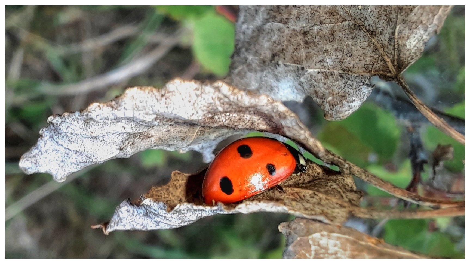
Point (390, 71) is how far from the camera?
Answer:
It's roughly 1.4 inches from the lens.
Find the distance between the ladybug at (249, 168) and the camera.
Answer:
Roughly 1.6 inches.
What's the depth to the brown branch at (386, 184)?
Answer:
The camera is 1.4 inches from the brown branch at (386, 184).
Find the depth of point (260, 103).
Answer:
Roughly 1.3 inches.
